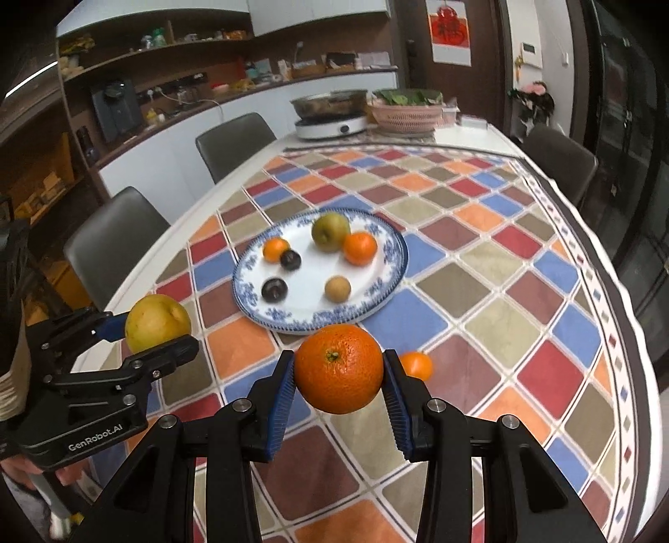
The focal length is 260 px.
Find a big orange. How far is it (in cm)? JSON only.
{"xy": [340, 361], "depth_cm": 10.1}
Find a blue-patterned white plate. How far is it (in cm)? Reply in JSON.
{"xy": [305, 310], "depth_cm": 26.3}
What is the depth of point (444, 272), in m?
0.278
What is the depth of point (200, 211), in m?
0.504
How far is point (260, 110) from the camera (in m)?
1.336
